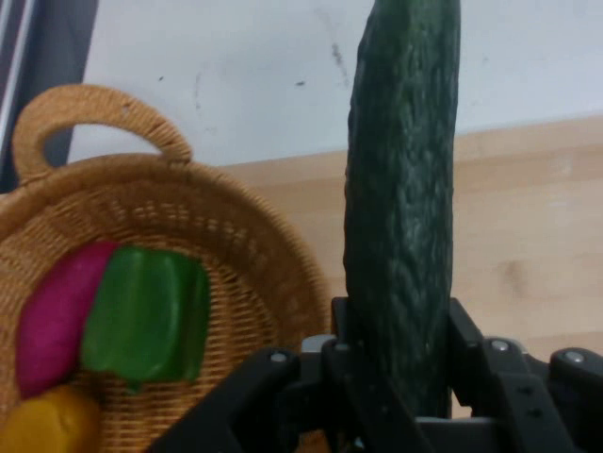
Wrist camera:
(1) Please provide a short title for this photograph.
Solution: Robot Gripper and Vegetables
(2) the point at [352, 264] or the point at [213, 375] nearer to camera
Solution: the point at [352, 264]
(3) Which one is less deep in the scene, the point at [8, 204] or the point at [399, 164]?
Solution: the point at [399, 164]
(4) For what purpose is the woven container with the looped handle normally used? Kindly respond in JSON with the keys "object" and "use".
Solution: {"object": "basket", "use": "holding and carrying items"}
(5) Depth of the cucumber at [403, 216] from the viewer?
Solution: approx. 5.9 inches
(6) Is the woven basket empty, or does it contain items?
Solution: It contains items
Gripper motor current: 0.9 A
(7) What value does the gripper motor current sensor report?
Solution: The gripper motor current sensor reports 0.9 A.
